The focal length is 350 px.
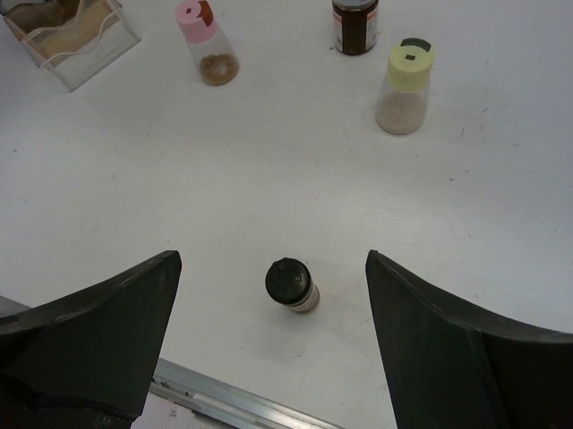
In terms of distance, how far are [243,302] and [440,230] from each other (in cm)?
24.3

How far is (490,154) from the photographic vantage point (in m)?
0.424

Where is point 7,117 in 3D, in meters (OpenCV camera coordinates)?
(-0.478, -0.175, 0.593)

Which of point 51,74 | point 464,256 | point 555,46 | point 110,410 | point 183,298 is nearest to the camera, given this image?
point 110,410

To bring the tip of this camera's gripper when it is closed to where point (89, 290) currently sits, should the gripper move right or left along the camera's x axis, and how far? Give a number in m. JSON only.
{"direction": "left", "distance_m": 0.049}

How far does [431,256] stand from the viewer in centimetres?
39.4

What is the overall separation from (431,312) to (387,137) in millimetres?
405

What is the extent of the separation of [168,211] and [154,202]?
2.7 centimetres

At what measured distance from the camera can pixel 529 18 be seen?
48.2 cm

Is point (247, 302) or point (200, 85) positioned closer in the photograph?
point (247, 302)

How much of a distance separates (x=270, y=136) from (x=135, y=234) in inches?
8.94

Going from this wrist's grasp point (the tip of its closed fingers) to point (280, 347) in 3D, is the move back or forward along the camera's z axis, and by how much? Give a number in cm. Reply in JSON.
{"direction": "forward", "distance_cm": 23.9}

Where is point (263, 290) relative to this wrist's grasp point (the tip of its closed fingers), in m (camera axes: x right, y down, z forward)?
(-0.021, 0.067, 0.264)

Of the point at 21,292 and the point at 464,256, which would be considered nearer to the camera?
the point at 464,256

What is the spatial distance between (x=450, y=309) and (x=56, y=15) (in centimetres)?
80.7

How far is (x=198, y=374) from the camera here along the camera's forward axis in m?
0.395

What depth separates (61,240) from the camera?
487mm

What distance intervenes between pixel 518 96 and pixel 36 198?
689 mm

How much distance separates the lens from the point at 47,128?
56.8 cm

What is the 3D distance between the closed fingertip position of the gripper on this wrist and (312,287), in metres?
0.194

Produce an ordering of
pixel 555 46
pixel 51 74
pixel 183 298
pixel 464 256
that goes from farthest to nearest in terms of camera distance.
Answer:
1. pixel 51 74
2. pixel 555 46
3. pixel 183 298
4. pixel 464 256

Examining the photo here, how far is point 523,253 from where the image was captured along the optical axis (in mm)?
378

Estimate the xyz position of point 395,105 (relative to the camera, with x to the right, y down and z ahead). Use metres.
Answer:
(0.128, -0.135, 0.413)

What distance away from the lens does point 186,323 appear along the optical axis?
41.5 cm

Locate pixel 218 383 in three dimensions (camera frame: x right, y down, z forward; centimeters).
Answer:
(-7.7, 18.3, 38.8)

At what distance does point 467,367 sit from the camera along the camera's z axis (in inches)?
2.66
